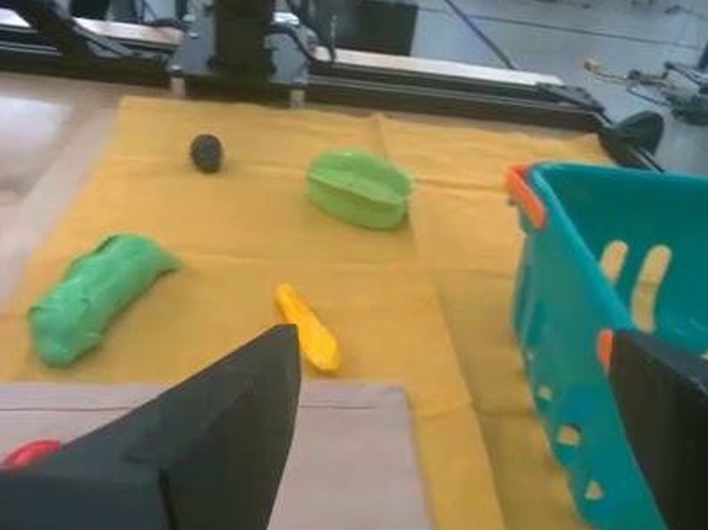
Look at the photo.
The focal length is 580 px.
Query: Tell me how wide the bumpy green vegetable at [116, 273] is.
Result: 1.2 in
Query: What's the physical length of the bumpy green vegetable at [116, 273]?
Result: 3.0 in
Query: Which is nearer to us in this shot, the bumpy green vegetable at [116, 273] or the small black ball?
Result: The bumpy green vegetable
